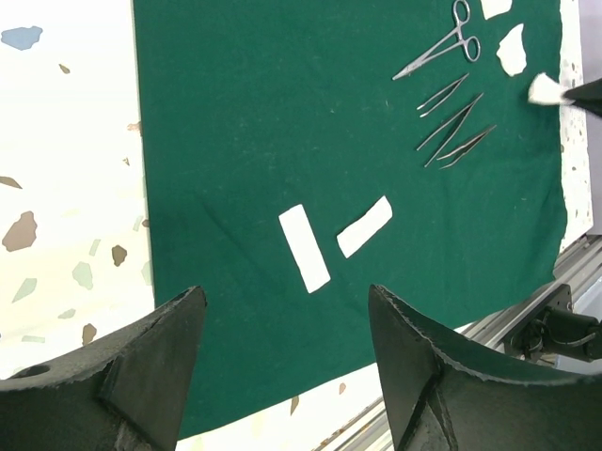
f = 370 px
If the camera image were flipped horizontally, on which side of the strip would the scissors appear, right or left?
Left

Which side edge of the image, right or left, would the scissors reach if pushed sideways along the longest route out?
Left

Viewing this photo on a small screen that starts at the top and scrolls down, which of the scissors or the strip comes into view last?
The strip

